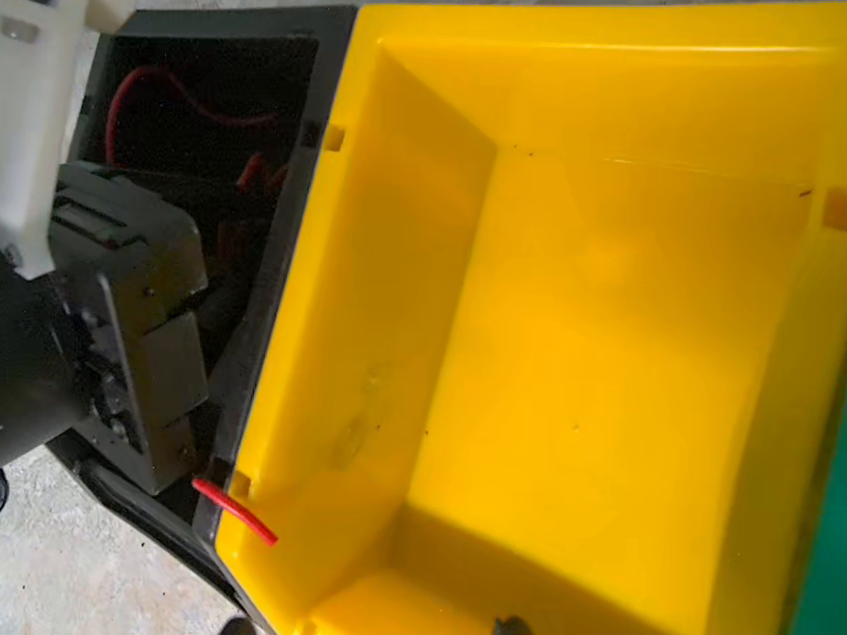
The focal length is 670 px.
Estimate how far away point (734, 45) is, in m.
0.125
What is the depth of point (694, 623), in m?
0.177
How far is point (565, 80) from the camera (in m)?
0.160
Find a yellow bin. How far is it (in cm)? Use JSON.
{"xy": [543, 411], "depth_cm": 20.9}
